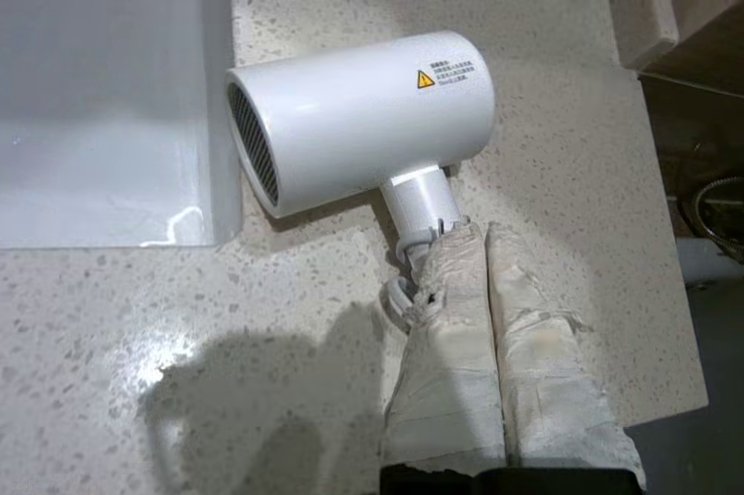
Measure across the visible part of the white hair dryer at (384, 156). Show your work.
True size: about 12.4 cm
Edges: (250, 181), (488, 138)
Size in the image = sqrt((488 - 250)^2 + (181 - 138)^2) = 242 px
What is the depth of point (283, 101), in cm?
19.2
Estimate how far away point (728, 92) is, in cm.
46.1
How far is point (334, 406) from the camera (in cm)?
24.2
